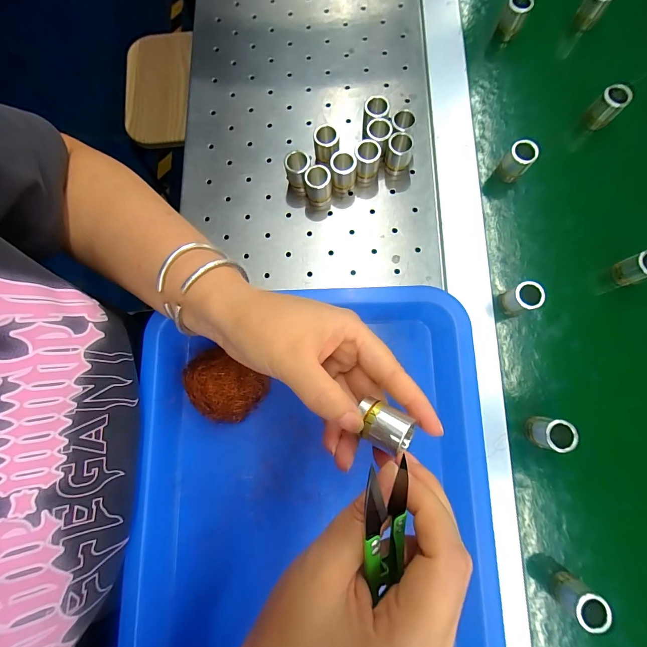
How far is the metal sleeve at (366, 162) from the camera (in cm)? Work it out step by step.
Edges: (364, 139), (367, 184)
Actual span ~ 4.2 cm
Span in pixels = sqrt((367 - 364)**2 + (184 - 139)**2) = 45 px
Focal length ~ 330 px
Depth = focal length * actual span / span in pixels = 330 * 4.2 / 45 = 30.8 cm
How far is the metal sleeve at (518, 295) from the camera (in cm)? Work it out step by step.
Edges: (497, 304), (545, 291)
Actual span ~ 4.1 cm
Span in pixels = sqrt((545 - 497)**2 + (304 - 291)**2) = 50 px
Depth = focal length * actual span / span in pixels = 330 * 4.1 / 50 = 27.1 cm
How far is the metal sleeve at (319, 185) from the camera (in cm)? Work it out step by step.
Edges: (318, 164), (318, 206)
Actual span ~ 3.8 cm
Span in pixels = 206 - 164 = 42 px
Depth = focal length * actual span / span in pixels = 330 * 3.8 / 42 = 29.9 cm
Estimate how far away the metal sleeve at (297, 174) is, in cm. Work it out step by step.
Edges: (299, 150), (291, 189)
Actual span ~ 3.6 cm
Span in pixels = sqrt((299 - 291)**2 + (189 - 150)**2) = 40 px
Depth = focal length * actual span / span in pixels = 330 * 3.6 / 40 = 29.7 cm
